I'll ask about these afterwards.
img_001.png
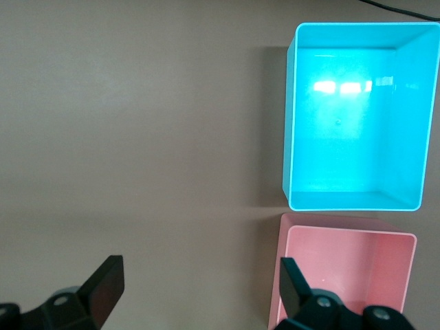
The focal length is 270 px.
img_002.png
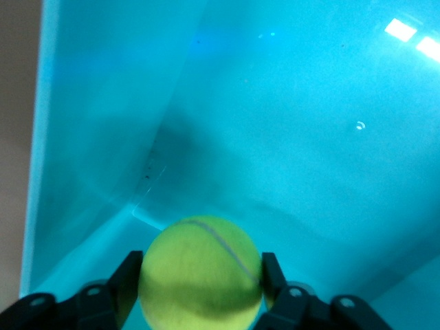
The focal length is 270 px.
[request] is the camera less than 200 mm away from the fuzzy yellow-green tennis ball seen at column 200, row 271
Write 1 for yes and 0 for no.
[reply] 1
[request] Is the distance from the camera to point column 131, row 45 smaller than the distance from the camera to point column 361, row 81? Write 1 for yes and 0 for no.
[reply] 1
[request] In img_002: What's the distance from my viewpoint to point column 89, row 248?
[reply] 184 mm
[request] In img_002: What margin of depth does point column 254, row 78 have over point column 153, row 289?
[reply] 27 mm
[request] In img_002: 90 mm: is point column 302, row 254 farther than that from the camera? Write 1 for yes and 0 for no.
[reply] 1
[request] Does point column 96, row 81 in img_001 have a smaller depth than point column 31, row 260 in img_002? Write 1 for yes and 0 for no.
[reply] 0
